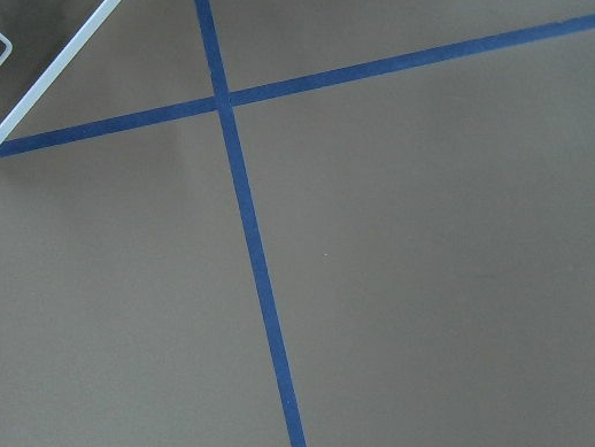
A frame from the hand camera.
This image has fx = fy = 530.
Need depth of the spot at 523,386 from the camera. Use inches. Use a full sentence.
The camera's distance to the spot at 523,386 comes out to 14.2 inches.
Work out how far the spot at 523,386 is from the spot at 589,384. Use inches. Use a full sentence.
distance from the spot at 523,386 to the spot at 589,384 is roughly 1.8 inches
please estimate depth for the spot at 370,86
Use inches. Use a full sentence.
From the lens, the spot at 370,86 is about 14.1 inches away.
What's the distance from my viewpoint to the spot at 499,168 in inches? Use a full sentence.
In this image, the depth of the spot at 499,168 is roughly 14.1 inches.
